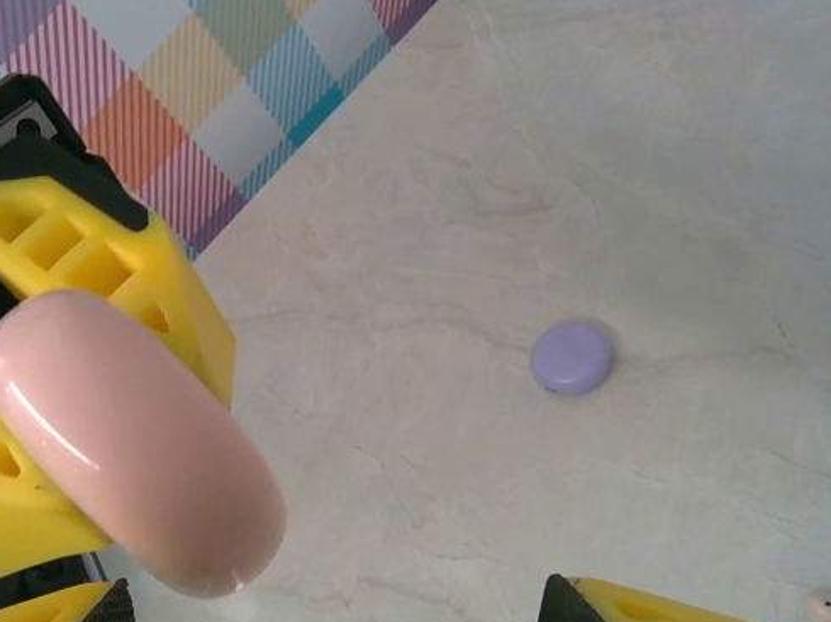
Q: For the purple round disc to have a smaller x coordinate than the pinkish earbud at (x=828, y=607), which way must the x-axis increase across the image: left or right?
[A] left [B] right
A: [B]
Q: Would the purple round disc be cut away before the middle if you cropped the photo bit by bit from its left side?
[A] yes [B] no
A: [B]
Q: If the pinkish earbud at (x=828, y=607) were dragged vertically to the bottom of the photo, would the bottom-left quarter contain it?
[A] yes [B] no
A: [B]
